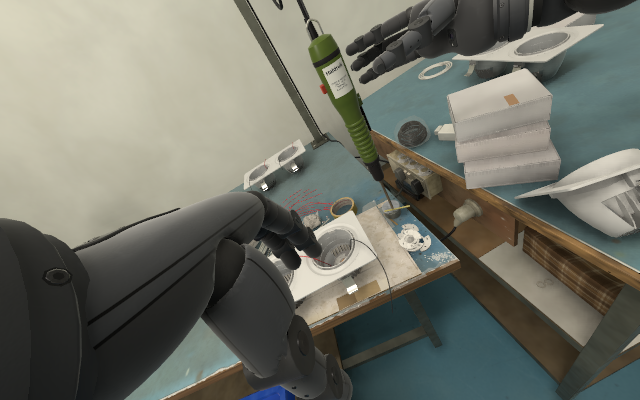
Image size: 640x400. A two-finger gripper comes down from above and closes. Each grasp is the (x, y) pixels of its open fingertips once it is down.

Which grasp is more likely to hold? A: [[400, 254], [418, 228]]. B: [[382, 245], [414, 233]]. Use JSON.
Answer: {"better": "A", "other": "slips"}

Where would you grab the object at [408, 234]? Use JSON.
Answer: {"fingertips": [[394, 246], [427, 235]]}

